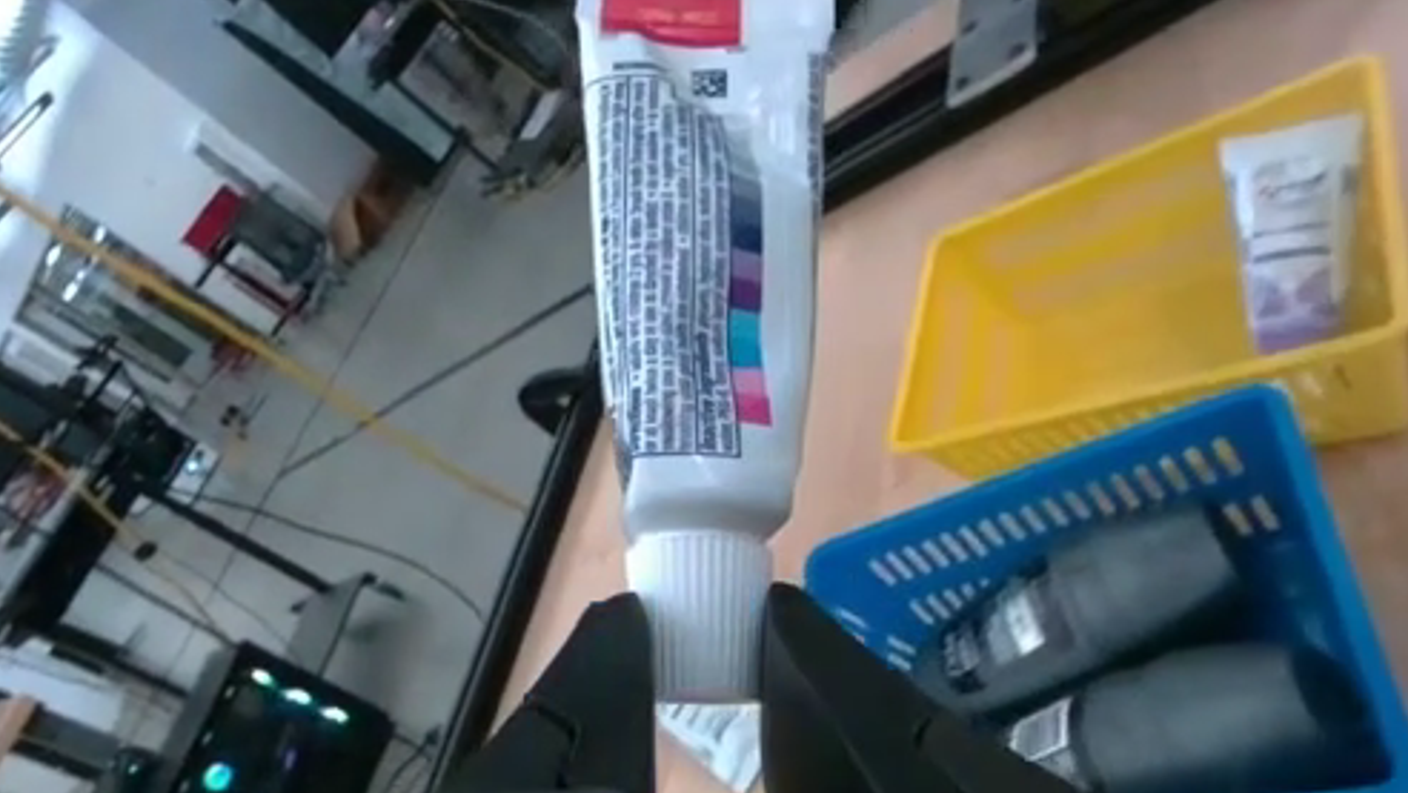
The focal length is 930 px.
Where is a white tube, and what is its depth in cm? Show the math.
Location: (685, 281)
Edges: (600, 348), (812, 354)
Size in pixels = sqrt((812 - 600)**2 + (354 - 348)**2) = 212 px
True size ~ 2.6 cm
Depth = focal length * true size / size in pixels = 930 * 2.6 / 212 = 11.4 cm
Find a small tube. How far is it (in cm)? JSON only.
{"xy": [1292, 210], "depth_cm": 28.2}
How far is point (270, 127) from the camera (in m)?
5.635
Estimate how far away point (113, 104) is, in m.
5.338
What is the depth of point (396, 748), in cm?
248.7
